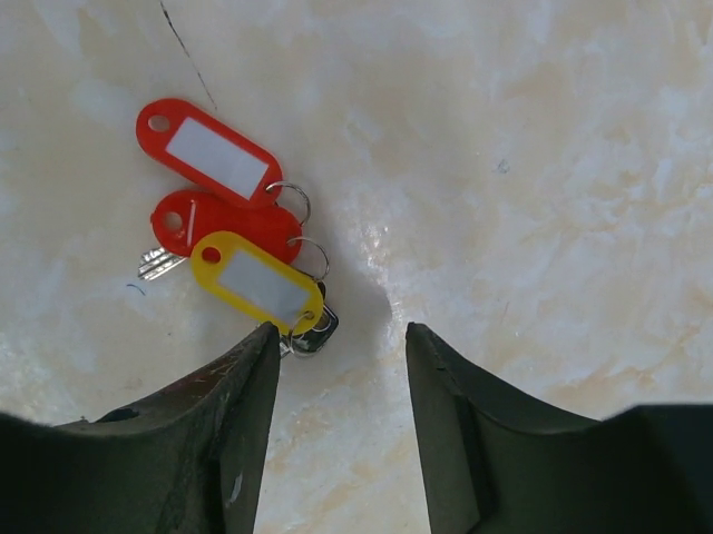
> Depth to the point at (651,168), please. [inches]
The depth is 7.1 inches.
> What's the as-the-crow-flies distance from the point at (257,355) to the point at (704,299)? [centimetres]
It's about 20.4 centimetres.
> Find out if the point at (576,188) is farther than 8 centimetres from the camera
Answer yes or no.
Yes
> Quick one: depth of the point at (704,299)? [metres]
About 0.197 metres.
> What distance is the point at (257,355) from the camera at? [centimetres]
Roughly 11.0 centimetres from the viewpoint.
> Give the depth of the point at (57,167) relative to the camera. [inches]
5.4 inches from the camera.
